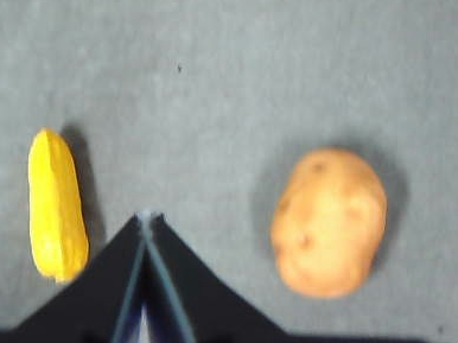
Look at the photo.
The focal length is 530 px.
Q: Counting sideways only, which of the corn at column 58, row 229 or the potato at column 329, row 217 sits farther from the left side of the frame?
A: the potato
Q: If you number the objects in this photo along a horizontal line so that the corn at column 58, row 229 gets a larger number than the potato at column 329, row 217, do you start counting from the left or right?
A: right
